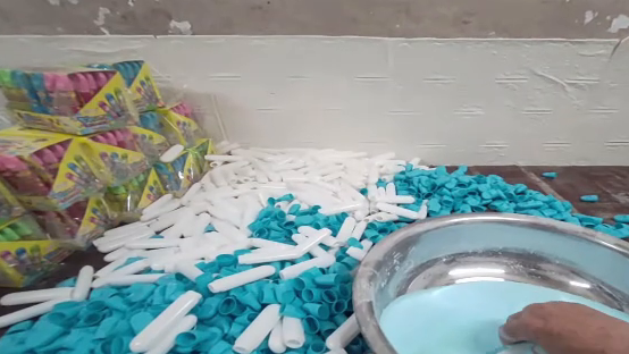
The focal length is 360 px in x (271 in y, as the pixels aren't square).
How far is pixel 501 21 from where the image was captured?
2.379 ft

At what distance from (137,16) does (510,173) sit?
935 mm

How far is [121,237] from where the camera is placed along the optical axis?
0.671 meters

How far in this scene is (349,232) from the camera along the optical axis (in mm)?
591

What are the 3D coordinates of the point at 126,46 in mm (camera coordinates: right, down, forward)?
(-376, -349, 858)

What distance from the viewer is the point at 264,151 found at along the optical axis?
942 millimetres

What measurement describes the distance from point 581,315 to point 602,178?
0.772 metres

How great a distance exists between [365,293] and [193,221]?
0.435 m

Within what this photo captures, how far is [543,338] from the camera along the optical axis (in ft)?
0.818

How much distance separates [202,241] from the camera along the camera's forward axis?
58.4 centimetres

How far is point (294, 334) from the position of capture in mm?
360

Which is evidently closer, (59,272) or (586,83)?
(59,272)

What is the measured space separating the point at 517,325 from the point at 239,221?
0.481m

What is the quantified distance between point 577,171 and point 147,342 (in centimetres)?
102.5

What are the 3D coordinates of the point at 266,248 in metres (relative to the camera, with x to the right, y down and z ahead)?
(-0.068, 0.140, 0.522)

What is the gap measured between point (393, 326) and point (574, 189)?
0.673m

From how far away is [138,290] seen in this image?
0.474 meters

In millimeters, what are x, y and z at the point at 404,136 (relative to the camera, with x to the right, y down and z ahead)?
(232, -133, 898)

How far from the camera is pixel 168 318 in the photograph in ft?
1.244
